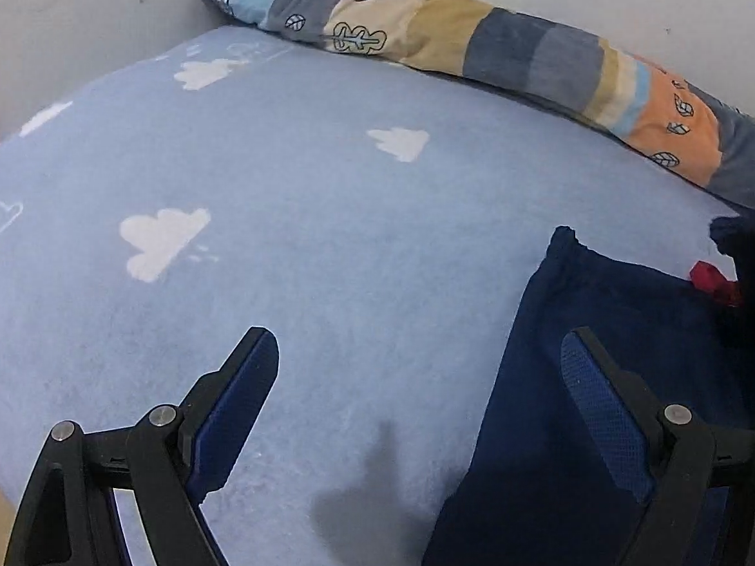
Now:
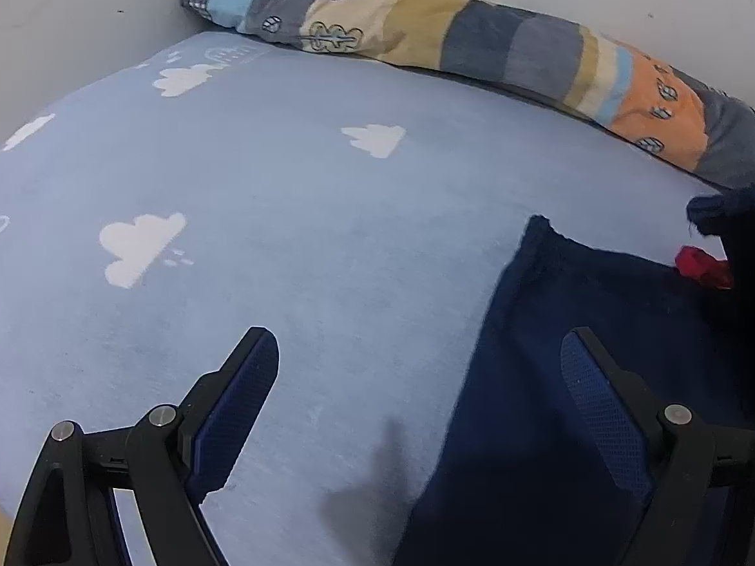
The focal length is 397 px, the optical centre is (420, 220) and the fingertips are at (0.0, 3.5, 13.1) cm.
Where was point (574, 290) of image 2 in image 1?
[597, 300]
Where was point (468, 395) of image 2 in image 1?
[497, 400]
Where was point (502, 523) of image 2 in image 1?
[527, 524]
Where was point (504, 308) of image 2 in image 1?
[531, 317]
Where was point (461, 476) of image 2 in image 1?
[491, 478]
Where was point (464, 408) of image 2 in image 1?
[494, 413]
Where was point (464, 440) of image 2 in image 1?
[493, 443]
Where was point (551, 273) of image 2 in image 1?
[576, 283]
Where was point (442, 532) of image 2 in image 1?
[471, 532]
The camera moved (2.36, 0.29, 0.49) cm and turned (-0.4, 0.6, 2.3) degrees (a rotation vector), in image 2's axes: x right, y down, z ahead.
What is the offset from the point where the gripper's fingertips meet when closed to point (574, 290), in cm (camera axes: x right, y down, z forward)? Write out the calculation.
Same point in image 1: (597, 300)
Lens distortion: too large to triangulate
Estimated depth ≈ 31.6 cm
Right of the camera ≈ 13.1 cm
Down from the camera ≈ 6.0 cm
Offset = (right, down, depth) - fingertips = (13.1, 6.0, 31.6) - (0.0, 3.5, 13.1) = (13.1, 2.5, 18.5) cm
Is that point where the fingertips would close? no
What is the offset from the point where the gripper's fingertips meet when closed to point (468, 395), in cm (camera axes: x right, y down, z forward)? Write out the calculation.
Same point in image 1: (497, 400)
Lens distortion: too large to triangulate
Estimated depth ≈ 24.2 cm
Right of the camera ≈ 3.1 cm
Down from the camera ≈ 11.5 cm
Offset = (right, down, depth) - fingertips = (3.1, 11.5, 24.2) - (0.0, 3.5, 13.1) = (3.1, 8.0, 11.1) cm
Is that point where the fingertips would close? no
